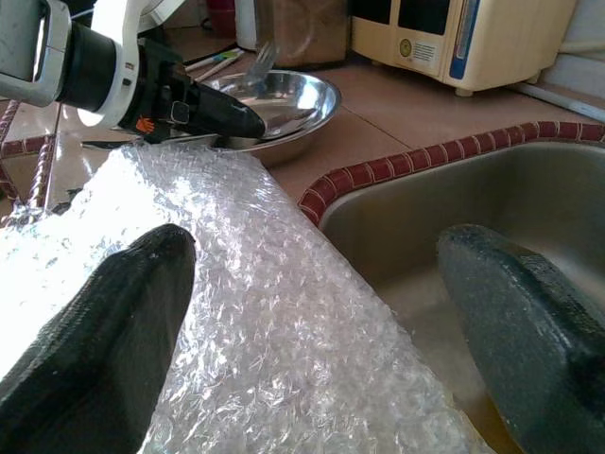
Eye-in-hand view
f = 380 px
Note to self: check how much farther the point at (561,131) is from the camera than the point at (220,135). A rough figure will do. Write numbers in words. Answer: three inches
If I'm looking through this camera, how far away is the point at (335,295)? A rough figure will do. Write numbers in words. Answer: six inches
What's the camera's distance to the point at (454,149)? A rough figure will do. Write numbers in words. Answer: thirteen inches
